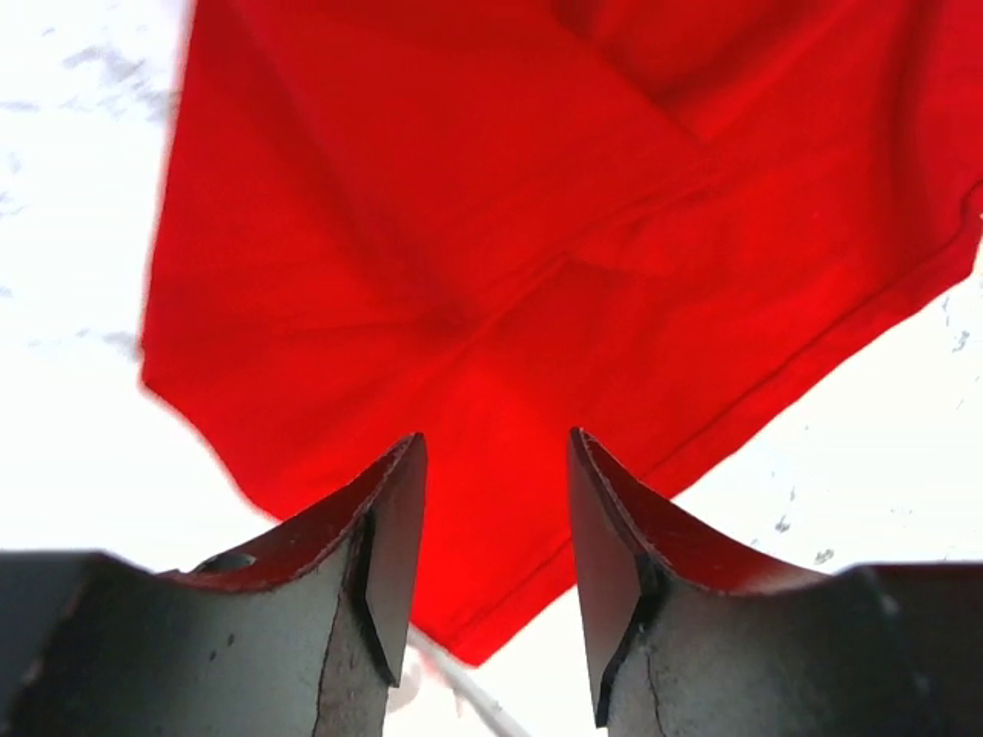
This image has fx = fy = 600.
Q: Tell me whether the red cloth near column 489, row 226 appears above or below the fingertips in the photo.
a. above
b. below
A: a
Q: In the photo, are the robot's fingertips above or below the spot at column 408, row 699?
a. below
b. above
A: b
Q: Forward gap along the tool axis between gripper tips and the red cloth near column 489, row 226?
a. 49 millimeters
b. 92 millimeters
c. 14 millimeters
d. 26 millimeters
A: b
